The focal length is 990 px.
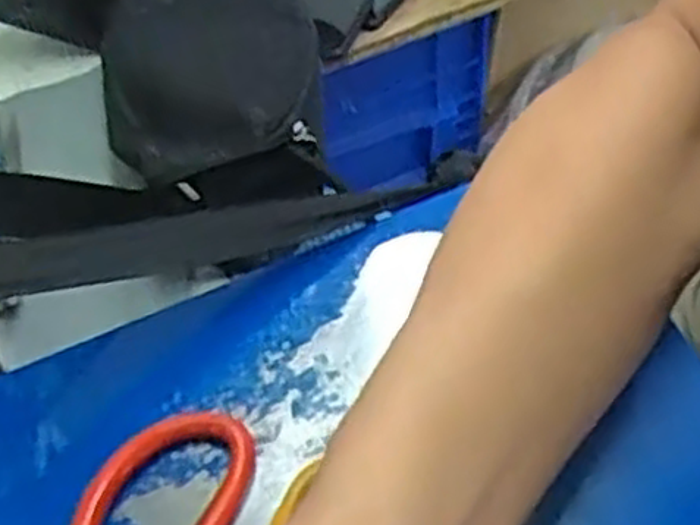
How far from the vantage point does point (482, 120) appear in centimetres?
112.3

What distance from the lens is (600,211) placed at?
11.79 inches

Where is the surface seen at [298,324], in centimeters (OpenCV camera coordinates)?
(-2.0, 2.5, 40.5)

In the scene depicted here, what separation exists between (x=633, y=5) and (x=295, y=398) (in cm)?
88.3

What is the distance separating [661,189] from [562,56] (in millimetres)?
850

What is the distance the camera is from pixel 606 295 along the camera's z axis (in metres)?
0.30

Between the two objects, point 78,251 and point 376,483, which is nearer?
point 376,483

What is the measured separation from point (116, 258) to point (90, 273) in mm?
11

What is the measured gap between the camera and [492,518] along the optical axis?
264 millimetres

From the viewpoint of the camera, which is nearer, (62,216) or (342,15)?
(62,216)

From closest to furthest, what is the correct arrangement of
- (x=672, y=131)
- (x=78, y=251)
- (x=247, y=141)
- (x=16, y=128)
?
(x=672, y=131) < (x=78, y=251) < (x=247, y=141) < (x=16, y=128)

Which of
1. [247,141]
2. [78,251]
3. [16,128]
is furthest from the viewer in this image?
[16,128]

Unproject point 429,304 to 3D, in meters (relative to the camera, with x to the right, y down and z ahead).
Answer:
(0.024, 0.012, 0.296)

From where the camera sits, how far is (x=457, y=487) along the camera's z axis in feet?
0.83

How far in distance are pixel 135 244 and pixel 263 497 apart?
103 millimetres

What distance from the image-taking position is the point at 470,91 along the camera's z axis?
1.09 m

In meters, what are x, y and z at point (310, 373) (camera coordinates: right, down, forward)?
(-0.015, 0.043, 0.396)

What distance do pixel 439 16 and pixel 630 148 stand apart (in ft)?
2.02

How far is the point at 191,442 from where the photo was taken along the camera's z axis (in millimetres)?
384

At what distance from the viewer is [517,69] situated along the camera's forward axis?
1104 mm

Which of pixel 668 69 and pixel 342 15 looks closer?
pixel 668 69

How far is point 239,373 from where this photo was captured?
1.303 ft
